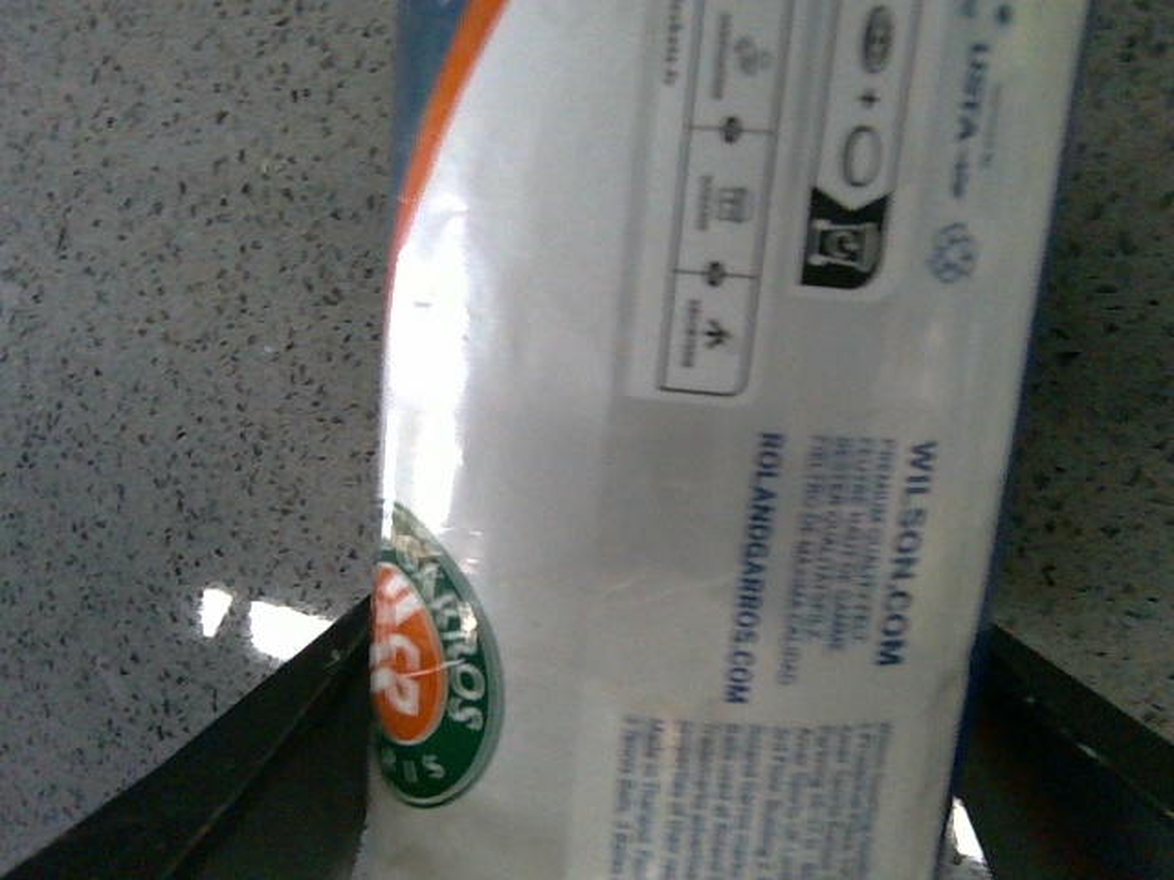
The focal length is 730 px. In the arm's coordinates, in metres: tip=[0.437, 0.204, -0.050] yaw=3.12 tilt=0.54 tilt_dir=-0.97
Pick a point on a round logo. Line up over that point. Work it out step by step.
Round logo: pixel (437, 679)
Spot straight below the gripper: (645, 612)
Gap right in the picture ≈ -0.013 m
Gap up in the picture ≈ 0.001 m
Picture right, in the arm's axes = (cos(yaw), sin(yaw)) = (cos(3.12), sin(3.12)) = (-1.000, 0.022)
Picture up, in the arm's axes = (-sin(yaw), cos(yaw)) = (-0.022, -1.000)
Move = gap right × picture right + gap up × picture up = -0.013 × (-1.000, 0.022) + 0.001 × (-0.022, -1.000) = (0.013, -0.001) m
New position = tip + move = (0.437, 0.204) + (0.013, -0.001) = (0.450, 0.203) m
Length of the move = √(0.013² + (-0.001)²) = 0.013 m
Lined up before the move (within 0.02 m)? 0.013 < 0.02, so yes
